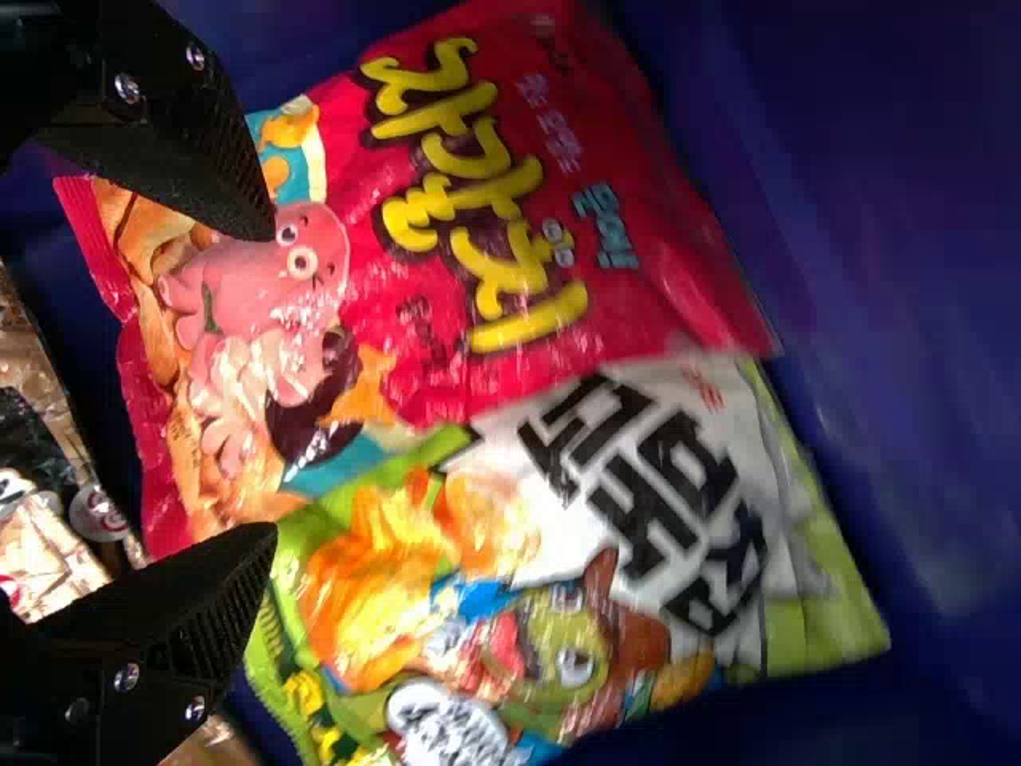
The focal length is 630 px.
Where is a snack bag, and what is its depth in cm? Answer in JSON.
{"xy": [594, 557], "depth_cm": 21.4}
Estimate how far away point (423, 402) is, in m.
0.207
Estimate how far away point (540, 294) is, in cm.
20.7
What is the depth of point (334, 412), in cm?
21.0
